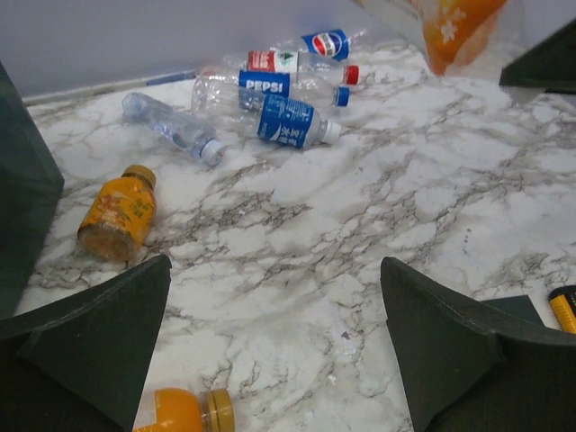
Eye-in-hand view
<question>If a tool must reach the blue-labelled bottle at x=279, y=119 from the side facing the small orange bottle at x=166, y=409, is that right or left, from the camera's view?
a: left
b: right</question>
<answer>a</answer>
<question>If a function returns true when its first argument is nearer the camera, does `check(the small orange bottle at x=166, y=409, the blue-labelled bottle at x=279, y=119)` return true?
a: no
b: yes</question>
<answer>b</answer>
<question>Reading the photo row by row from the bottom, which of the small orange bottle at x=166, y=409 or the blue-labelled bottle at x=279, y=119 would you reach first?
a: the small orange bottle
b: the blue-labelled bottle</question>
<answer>a</answer>
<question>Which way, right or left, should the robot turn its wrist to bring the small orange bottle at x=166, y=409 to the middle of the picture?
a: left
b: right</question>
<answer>a</answer>
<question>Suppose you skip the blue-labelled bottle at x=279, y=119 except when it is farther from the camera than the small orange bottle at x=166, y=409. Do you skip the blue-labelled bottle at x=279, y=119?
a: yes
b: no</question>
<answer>b</answer>
